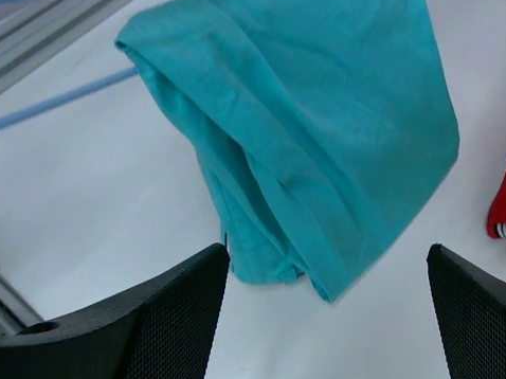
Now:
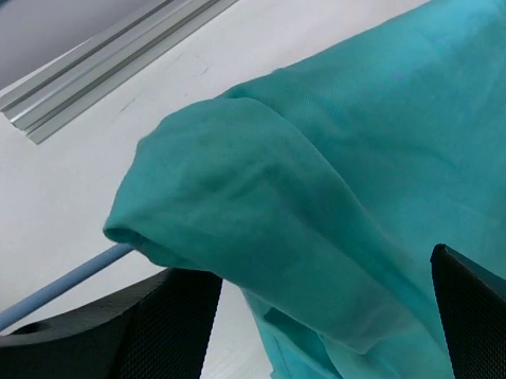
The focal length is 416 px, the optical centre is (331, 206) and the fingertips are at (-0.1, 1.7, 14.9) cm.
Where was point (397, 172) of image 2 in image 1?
[303, 64]
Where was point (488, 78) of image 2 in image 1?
[370, 7]
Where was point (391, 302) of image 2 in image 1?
[302, 151]
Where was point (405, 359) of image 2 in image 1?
[321, 209]
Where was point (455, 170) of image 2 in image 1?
[350, 74]
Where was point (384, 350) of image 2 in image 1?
[302, 193]
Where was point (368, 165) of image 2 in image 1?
[282, 55]
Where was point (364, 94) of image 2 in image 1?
[274, 3]
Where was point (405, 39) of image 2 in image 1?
out of view
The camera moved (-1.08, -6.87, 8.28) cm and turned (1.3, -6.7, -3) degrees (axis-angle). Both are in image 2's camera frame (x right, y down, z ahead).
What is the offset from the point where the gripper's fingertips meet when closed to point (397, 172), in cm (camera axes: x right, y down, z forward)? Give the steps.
Same point in image 1: (303, 64)
Lens distortion: small
With the camera's turn undone = (303, 64) rotated by (-1.3, 6.7, 3) degrees = (359, 74)
Disparity in y = 74 − 172 = -98 px
Pixels from centre = 74 − 206 = -132 px
Depth = (focal length × move down − pixels from centre × move ahead) / disparity = (416 × (-6.87) − (-132) × 8.28) / (-98) = (-2857.92 − (-1092.96)) / (-98) = -1764.96 / (-98) = 18.0 cm
Right of the camera = (x − centre x) × depth / focal length = (397 − 331) × 18.0 / 416 = 2.9 cm
Down from the camera = (y − centre y) × depth / focal length = (172 − 206) × 18.0 / 416 = -1.5 cm
From the fingertips = (right, down, depth) − fingertips = (2.9, -1.5, 18.0) − (-0.1, 1.7, 14.9) = (3.0, -3.2, 3.1) cm
Would closing now pinch that exact spot? no
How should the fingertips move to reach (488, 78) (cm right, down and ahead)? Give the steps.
Same point in image 1: (370, 7)
Lens distortion: small
With the camera's turn undone = (370, 7) rotated by (-1.3, 6.7, 3) degrees = (429, 18)
Disparity in y = 18 − 78 = -60 px
Pixels from centre = 18 − 206 = -188 px
Depth = (focal length × move down − pixels from centre × move ahead) / disparity = (416 × (-6.87) − (-188) × 8.28) / (-60) = (-2857.92 − (-1556.64)) / (-60) = -1301.28 / (-60) = 21.7 cm
Right of the camera = (x − centre x) × depth / focal length = (488 − 331) × 21.7 / 416 = 8.2 cm
Down from the camera = (y − centre y) × depth / focal length = (78 − 206) × 21.7 / 416 = -6.7 cm
From the fingertips = (right, down, depth) − fingertips = (8.2, -6.7, 21.7) − (-0.1, 1.7, 14.9) = (8.3, -8.4, 6.8) cm
Would closing now pinch that exact spot? no
